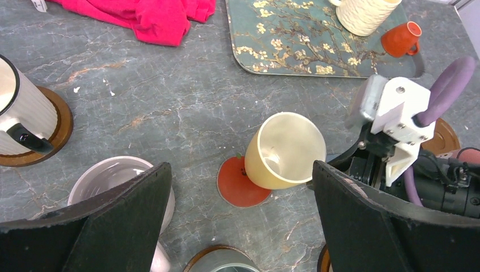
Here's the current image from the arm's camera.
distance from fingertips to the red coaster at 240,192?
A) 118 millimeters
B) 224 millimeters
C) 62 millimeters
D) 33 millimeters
B
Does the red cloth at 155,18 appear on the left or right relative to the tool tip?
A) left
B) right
A
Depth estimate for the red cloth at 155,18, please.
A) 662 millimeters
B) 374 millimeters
B
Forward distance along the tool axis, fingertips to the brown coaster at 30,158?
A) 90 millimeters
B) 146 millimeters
A
